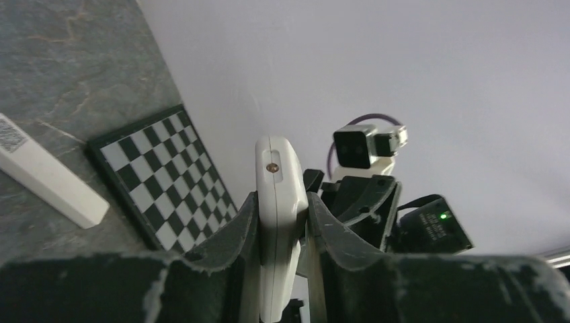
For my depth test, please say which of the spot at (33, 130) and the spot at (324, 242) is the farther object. The spot at (33, 130).
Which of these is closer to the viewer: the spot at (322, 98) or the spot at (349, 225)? The spot at (349, 225).
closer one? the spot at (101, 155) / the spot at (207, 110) The spot at (101, 155).
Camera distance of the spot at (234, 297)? 6.6 cm.
